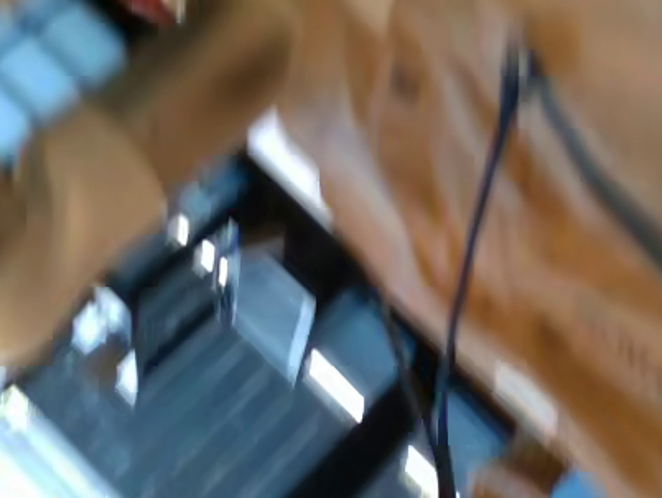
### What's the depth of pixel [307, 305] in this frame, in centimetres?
Approximately 232.0 centimetres.

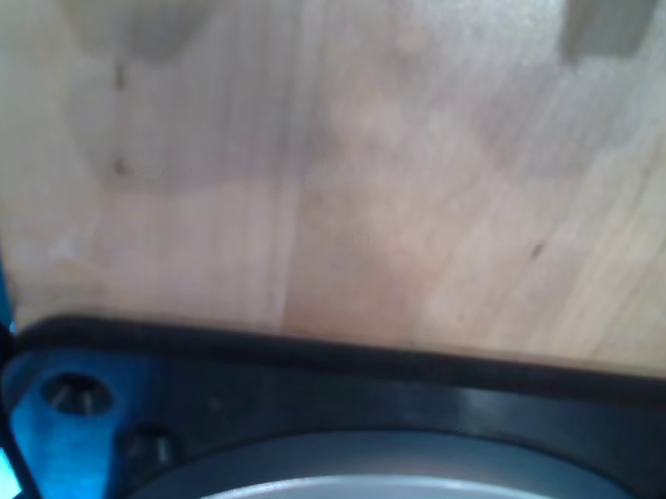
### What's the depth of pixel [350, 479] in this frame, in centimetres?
Approximately 13.4 centimetres.

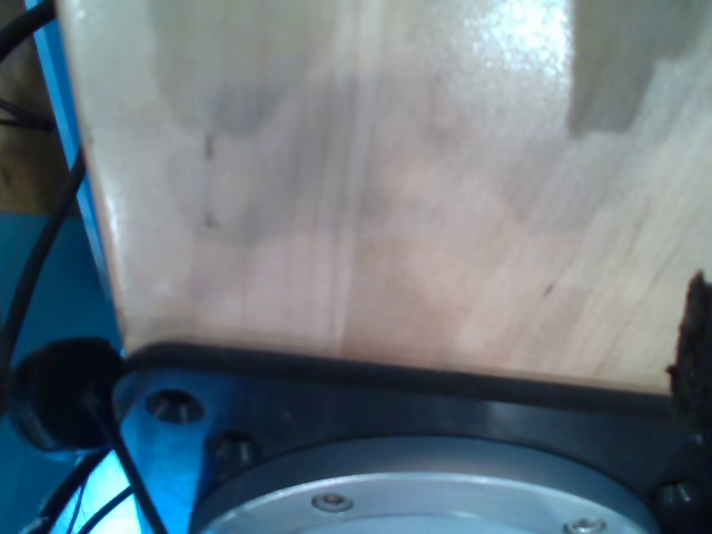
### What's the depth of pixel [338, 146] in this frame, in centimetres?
Approximately 10.2 centimetres.

